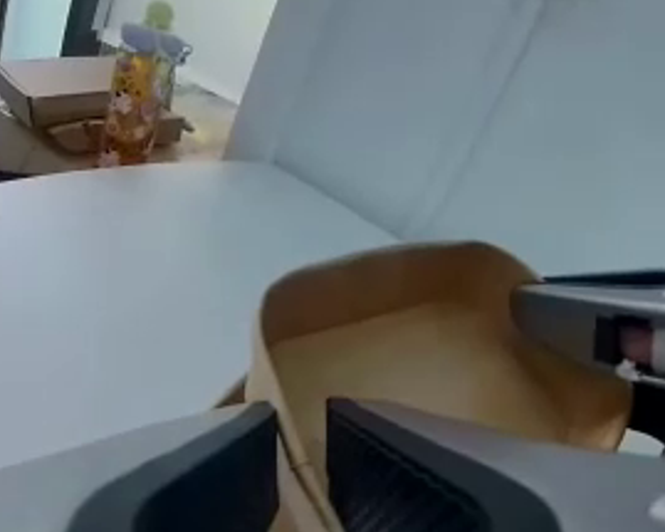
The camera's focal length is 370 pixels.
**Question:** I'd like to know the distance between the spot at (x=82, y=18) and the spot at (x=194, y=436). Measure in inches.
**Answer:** 62.3

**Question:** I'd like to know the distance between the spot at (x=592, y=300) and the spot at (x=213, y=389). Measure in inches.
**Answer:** 8.3

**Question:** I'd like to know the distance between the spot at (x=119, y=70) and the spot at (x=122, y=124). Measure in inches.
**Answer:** 2.8

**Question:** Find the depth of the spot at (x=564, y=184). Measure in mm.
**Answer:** 508

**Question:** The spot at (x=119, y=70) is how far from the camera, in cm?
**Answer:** 38.6

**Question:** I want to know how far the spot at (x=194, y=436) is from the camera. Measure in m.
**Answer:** 0.085

